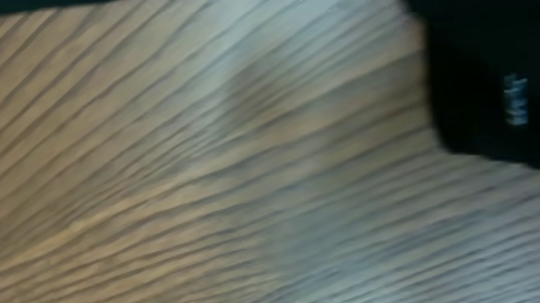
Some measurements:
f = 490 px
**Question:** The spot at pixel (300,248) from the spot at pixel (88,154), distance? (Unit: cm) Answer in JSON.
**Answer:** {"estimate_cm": 10.9}

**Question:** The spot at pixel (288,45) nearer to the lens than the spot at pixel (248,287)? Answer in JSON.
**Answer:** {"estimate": true}

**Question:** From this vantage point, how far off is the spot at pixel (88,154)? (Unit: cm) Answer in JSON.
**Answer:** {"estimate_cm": 22.3}

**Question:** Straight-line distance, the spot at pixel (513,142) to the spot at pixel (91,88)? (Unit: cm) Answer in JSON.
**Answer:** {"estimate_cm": 16.9}

